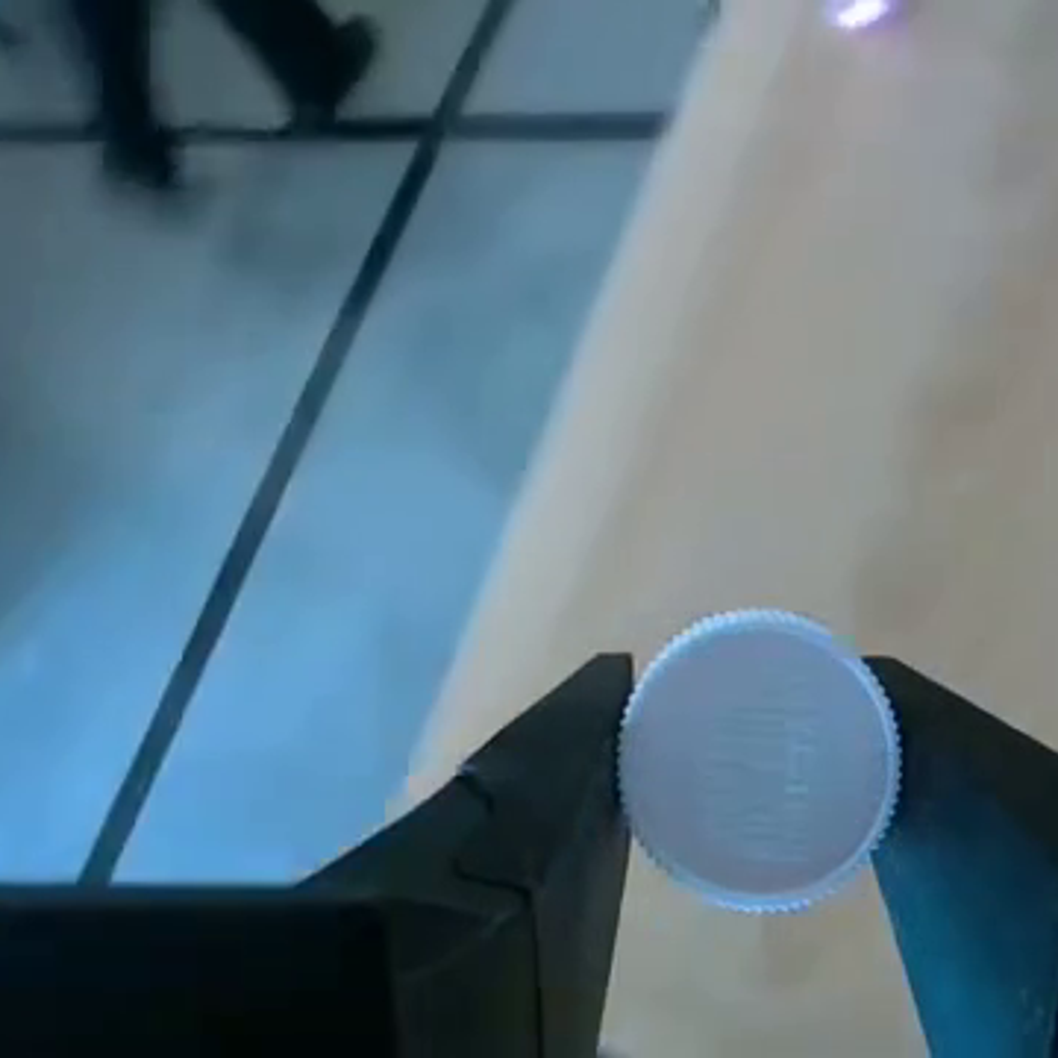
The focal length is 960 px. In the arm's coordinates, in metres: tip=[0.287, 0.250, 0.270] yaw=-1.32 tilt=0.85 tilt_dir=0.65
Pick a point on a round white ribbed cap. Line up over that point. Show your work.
Round white ribbed cap: pixel (762, 753)
Going straight down, the gripper lands at: (761, 703)
Gap right in the picture ≈ 0.008 m
Gap up in the picture ≈ -0.011 m
Picture right, in the arm's axes = (cos(yaw), sin(yaw)) = (cos(-1.32), sin(-1.32)) = (0.248, -0.969)
Picture up, in the arm's axes = (-sin(yaw), cos(yaw)) = (0.969, 0.248)
Move = gap right × picture right + gap up × picture up = 0.008 × (0.248, -0.969) + (-0.011) × (0.969, 0.248) = (-0.009, -0.010) m
New position = tip + move = (0.287, 0.250) + (-0.009, -0.010) = (0.278, 0.240) m
Distance to move = √((-0.009)² + (-0.010)²) = 0.013 m
Already lined up (within 0.02 m)? 0.013 < 0.02, so yes
